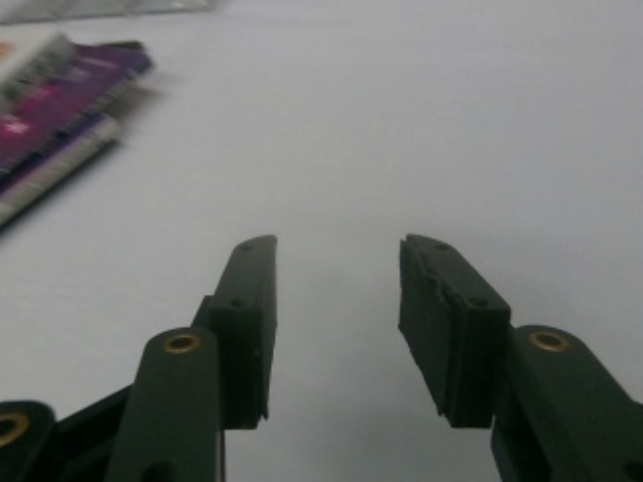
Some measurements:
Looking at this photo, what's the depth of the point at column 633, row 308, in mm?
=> The camera is 131 millimeters from the point at column 633, row 308.
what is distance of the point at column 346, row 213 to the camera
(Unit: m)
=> 0.171 meters or so.
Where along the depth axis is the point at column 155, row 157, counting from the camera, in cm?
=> It's about 21.3 centimeters away.
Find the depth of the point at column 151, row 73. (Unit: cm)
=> Looks like 26.8 centimeters.
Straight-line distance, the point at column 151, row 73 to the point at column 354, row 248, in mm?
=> Looks like 193 millimeters.
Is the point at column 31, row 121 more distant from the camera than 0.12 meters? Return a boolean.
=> True
